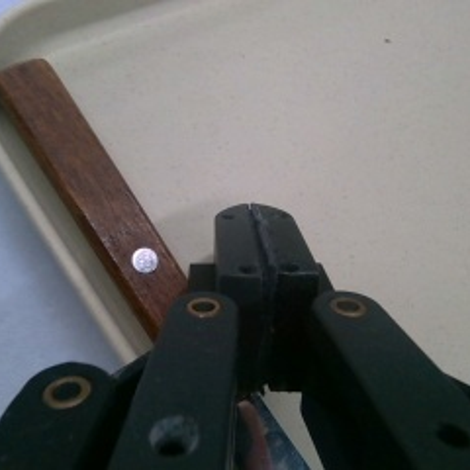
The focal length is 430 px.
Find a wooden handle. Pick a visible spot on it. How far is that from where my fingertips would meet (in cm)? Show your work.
Where the fingertips would meet: pixel (243, 242), depth ≈ 11.2 cm
Wooden handle: pixel (63, 141), depth ≈ 10.1 cm
Forward = object depth - fingertip depth = 10.1 - 11.2 = -1.1 cm
Right of the fingertips ≈ -4.4 cm
Down from the fingertips ≈ -2.4 cm
Total distance = sqrt(forward^2 + right^2 + down^2) = sqrt((-1.1)^2 + (-4.4)^2 + (-2.4)^2) = 5.1 cm
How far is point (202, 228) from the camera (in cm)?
11.7
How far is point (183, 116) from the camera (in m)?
0.128
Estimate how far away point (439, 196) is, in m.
0.142
